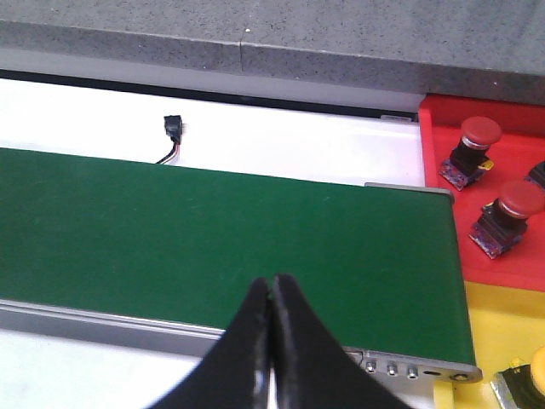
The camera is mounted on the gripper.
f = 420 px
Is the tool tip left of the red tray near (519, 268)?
Yes.
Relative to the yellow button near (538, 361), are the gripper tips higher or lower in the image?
The gripper tips are higher in the image.
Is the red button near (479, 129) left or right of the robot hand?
That's right.
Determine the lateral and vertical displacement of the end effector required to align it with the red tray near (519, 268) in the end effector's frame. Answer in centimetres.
The in-plane displacement from the gripper axis to the red tray near (519, 268) amounts to 23.2 centimetres to the right and 13.5 centimetres down.
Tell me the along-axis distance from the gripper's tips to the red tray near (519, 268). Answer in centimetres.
Estimated 25.5 centimetres.
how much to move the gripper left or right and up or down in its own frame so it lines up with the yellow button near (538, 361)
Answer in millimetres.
Move 173 millimetres to the right and 130 millimetres down.
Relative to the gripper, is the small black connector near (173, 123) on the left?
Yes.
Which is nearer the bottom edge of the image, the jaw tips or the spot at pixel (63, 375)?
The spot at pixel (63, 375) is nearer the bottom of the image than the jaw tips.
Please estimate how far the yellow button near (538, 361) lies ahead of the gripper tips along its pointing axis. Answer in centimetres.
12.6 centimetres forward.
